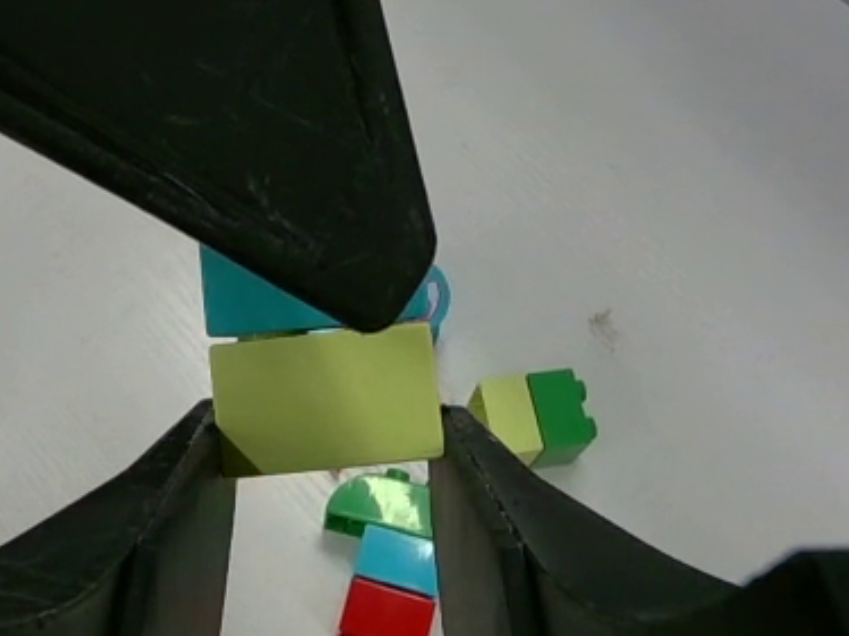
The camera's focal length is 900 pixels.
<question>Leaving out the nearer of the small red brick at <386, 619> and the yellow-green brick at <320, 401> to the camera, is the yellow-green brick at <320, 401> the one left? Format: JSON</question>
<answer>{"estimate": "no"}</answer>
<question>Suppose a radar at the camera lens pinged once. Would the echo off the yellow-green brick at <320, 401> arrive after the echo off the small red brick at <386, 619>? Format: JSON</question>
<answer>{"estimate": "no"}</answer>
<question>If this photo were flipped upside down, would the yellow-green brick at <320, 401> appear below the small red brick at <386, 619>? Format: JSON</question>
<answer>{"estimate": "yes"}</answer>
